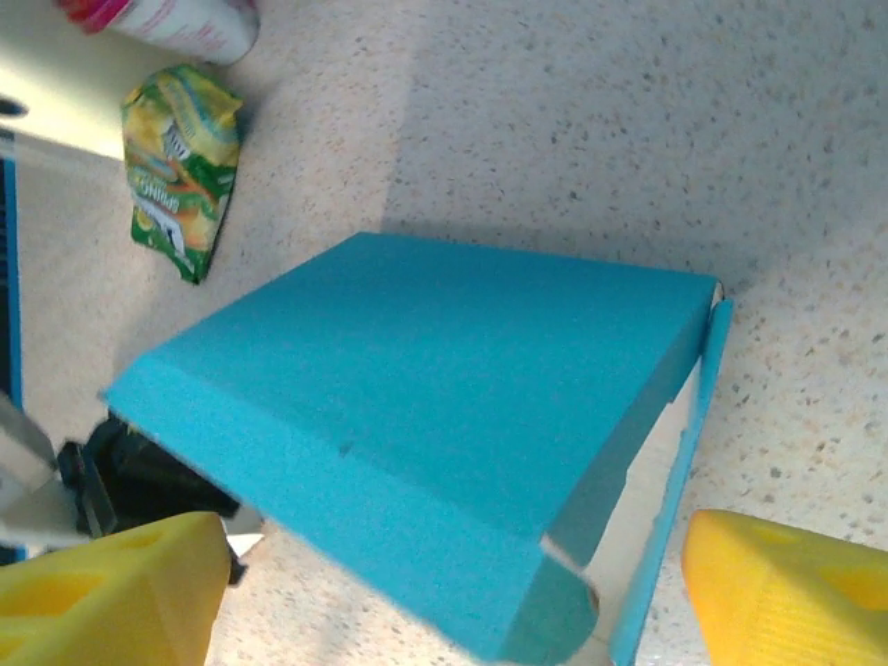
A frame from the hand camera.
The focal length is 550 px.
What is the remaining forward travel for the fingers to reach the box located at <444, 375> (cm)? The box located at <444, 375>: 8 centimetres.
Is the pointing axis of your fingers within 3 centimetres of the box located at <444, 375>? Yes
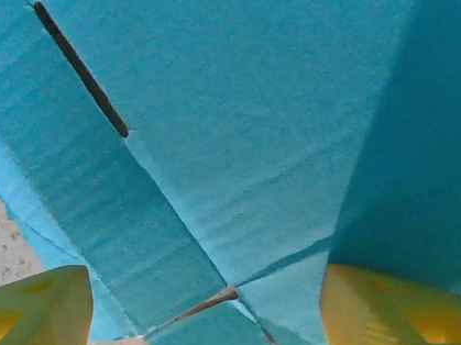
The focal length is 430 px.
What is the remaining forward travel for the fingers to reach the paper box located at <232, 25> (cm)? The paper box located at <232, 25>: 2 centimetres.
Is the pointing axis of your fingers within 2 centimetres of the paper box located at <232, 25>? No
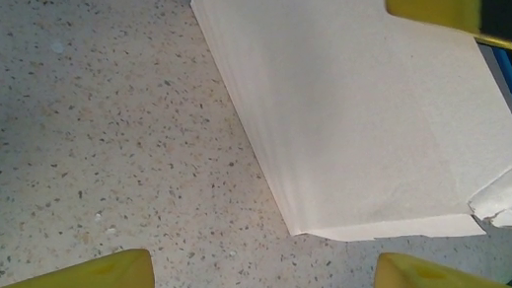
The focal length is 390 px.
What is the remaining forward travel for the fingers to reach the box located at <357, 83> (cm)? The box located at <357, 83>: 11 centimetres.
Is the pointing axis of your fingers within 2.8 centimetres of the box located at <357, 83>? No
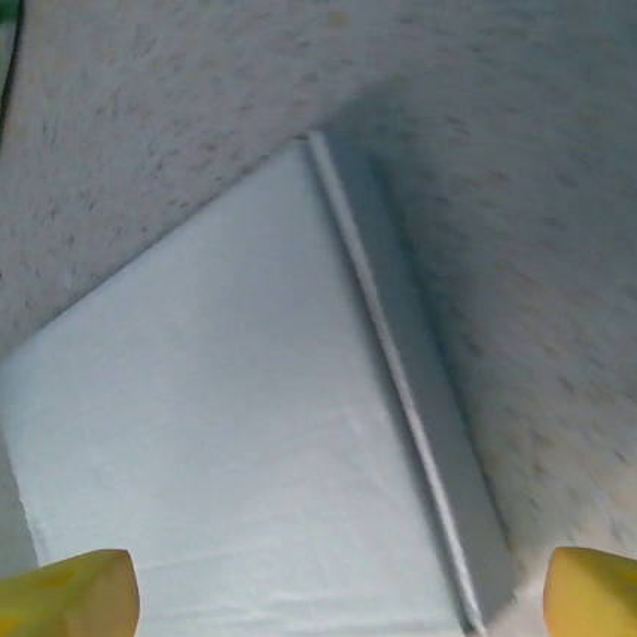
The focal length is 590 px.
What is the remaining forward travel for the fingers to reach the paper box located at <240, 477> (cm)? The paper box: 7 centimetres.
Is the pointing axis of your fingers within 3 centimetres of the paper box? No
